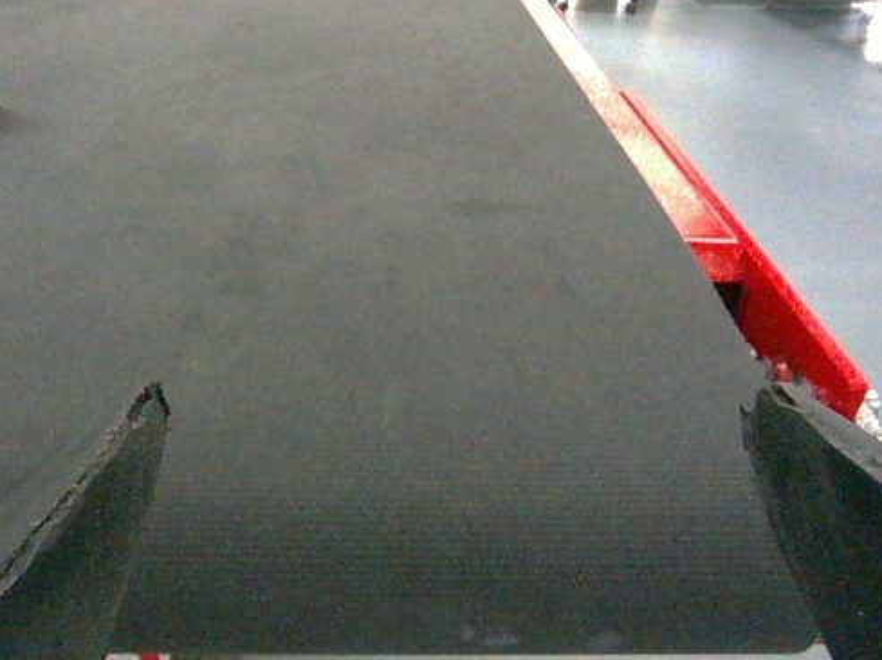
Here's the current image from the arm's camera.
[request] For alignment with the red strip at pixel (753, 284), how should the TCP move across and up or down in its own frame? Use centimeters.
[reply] 17.3 centimetres to the right; 13.0 centimetres down
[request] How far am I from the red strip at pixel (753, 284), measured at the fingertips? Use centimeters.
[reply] 31.6 centimetres
